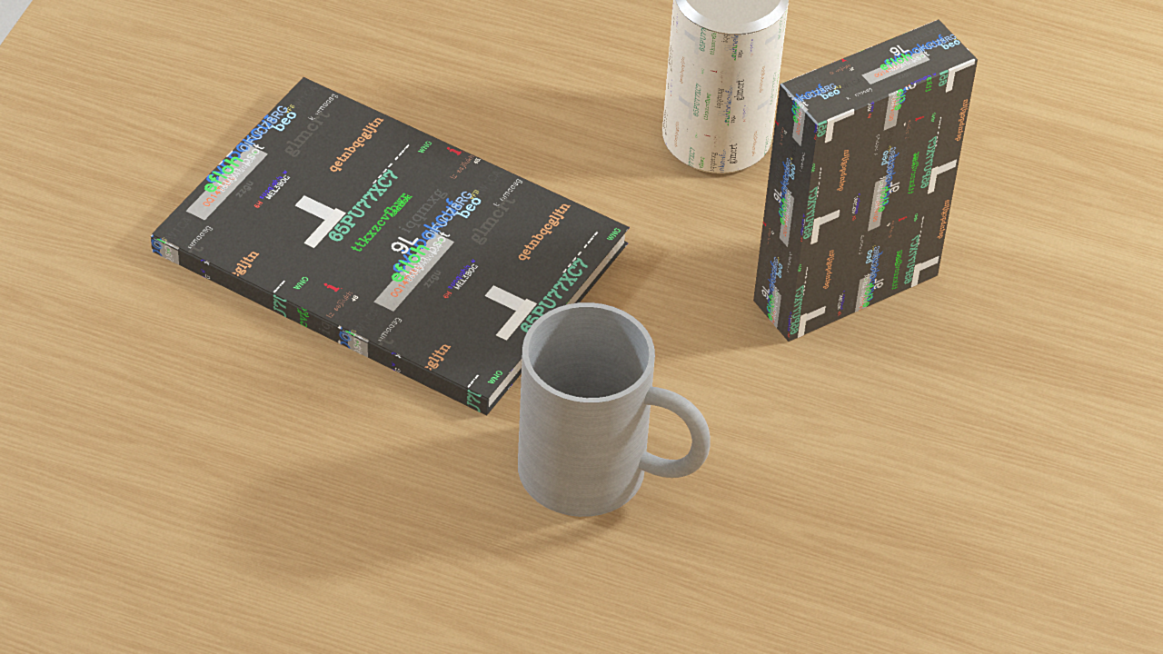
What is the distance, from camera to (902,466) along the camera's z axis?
1.76 m

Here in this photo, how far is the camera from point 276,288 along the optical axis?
5.946ft

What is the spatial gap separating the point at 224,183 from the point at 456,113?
0.16 metres

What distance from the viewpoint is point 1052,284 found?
6.098ft

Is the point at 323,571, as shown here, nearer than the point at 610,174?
Yes

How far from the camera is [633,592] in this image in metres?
1.70

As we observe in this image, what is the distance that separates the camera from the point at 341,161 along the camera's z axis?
188.1cm

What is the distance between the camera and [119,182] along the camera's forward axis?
1.88 metres

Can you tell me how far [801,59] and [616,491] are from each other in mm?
378

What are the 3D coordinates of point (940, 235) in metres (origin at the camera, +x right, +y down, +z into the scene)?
(0.206, -0.052, 1.831)

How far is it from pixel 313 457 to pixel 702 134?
315 millimetres

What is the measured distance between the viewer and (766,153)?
1914 mm

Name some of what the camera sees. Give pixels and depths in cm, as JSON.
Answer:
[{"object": "box", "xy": [862, 178], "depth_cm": 174.7}, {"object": "mug", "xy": [594, 434], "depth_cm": 167.8}]

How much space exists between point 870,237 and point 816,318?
0.06m

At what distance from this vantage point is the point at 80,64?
6.388 ft

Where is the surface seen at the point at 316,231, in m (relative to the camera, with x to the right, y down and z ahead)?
(-0.153, -0.055, 1.843)

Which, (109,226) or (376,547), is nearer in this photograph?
(376,547)
